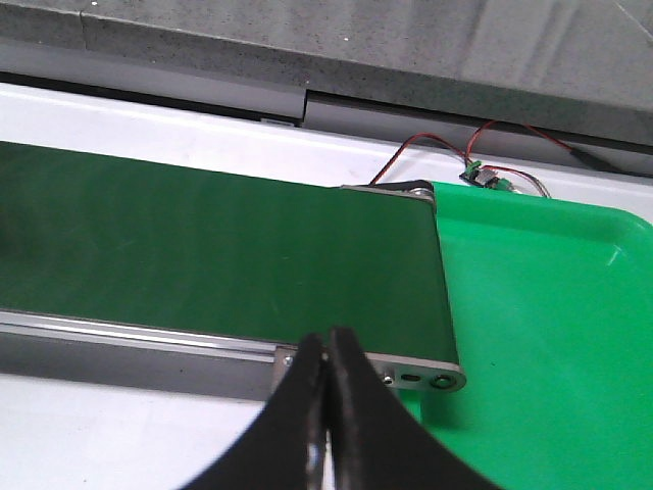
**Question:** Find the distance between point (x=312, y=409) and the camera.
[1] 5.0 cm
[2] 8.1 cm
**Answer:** 2

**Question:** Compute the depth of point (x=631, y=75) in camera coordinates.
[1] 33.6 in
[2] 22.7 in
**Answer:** 2

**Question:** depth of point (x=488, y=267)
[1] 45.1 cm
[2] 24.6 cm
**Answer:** 1

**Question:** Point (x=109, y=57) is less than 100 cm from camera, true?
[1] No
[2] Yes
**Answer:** 2

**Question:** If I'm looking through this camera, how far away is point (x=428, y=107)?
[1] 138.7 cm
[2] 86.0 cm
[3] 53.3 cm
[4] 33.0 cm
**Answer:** 3

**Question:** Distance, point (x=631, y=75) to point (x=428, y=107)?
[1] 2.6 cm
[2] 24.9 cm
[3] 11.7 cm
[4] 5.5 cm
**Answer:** 2

